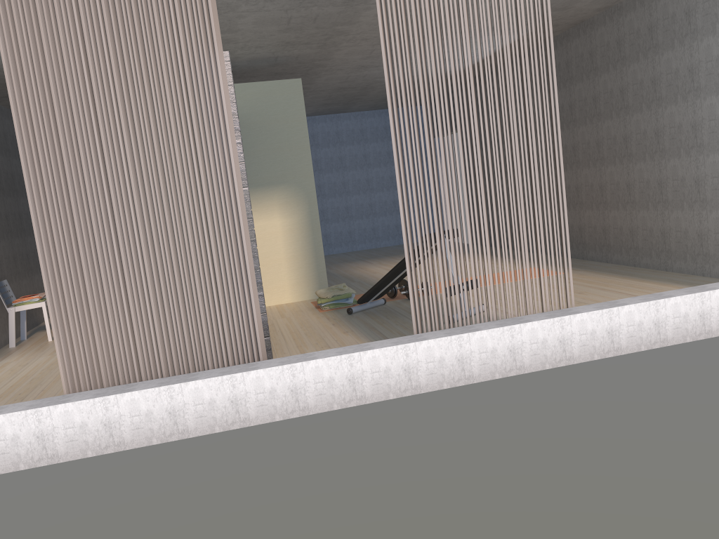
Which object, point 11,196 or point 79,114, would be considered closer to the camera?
point 79,114

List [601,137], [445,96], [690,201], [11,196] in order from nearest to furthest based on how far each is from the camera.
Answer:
1. [445,96]
2. [690,201]
3. [601,137]
4. [11,196]

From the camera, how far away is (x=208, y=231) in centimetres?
355

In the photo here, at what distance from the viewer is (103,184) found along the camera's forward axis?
133 inches

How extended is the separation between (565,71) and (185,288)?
5.88 meters

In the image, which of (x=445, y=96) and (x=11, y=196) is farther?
(x=11, y=196)

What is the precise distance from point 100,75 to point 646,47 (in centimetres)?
518

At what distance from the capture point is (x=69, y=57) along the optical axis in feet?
10.9

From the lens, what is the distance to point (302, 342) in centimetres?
515

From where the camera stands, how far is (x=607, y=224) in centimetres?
717

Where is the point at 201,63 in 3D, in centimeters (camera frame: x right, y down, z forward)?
(-87, -114, 343)

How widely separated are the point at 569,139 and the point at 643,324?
4.28m

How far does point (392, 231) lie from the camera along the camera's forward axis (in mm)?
12849

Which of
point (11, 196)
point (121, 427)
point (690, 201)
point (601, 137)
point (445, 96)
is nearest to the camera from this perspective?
point (121, 427)

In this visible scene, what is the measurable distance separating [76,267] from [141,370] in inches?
26.4

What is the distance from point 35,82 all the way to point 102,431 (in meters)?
1.88

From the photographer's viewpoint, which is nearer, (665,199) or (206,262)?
(206,262)

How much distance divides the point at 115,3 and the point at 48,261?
1425mm

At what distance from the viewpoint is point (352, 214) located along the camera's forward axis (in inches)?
498

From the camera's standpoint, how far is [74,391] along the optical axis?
347 cm

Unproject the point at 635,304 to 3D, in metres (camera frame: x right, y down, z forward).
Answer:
(1.73, 0.22, 3.92)

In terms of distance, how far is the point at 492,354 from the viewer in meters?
3.74

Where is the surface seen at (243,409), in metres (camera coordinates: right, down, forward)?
(-0.64, 0.78, 3.45)
